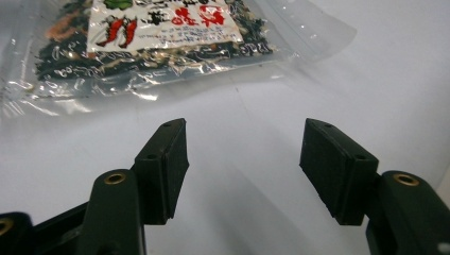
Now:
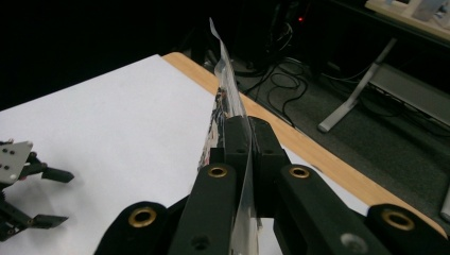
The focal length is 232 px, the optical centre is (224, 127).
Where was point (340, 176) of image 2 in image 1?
out of view
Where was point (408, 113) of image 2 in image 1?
out of view
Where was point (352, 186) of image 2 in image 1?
out of view
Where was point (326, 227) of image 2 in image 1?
on the gripper
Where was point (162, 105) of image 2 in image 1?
out of view
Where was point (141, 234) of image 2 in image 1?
on the gripper
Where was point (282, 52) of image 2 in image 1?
out of view
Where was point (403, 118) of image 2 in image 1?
out of view
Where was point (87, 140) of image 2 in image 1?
out of view
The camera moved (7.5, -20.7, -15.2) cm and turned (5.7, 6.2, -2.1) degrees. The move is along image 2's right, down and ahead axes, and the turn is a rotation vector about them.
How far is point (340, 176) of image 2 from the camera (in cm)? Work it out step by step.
Same point in image 1: out of view, so can't triangulate
Depth ≈ 48.3 cm
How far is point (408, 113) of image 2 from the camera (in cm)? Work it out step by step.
Same point in image 1: out of view, so can't triangulate
Depth ≈ 165.9 cm
